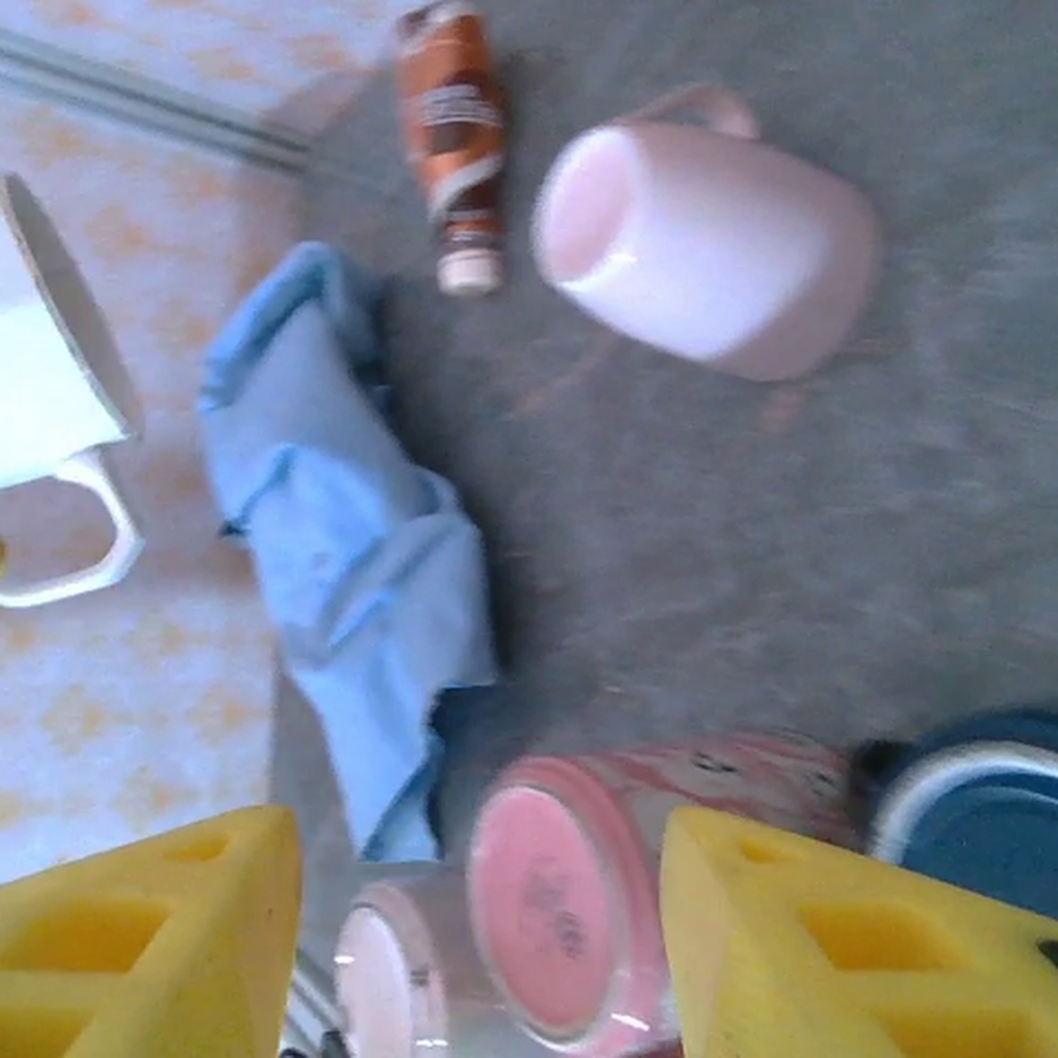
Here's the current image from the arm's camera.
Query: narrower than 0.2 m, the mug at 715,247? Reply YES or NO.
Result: YES
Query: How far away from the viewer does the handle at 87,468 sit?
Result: 24.6 cm
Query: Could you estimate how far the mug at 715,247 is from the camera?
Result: 27.3 cm
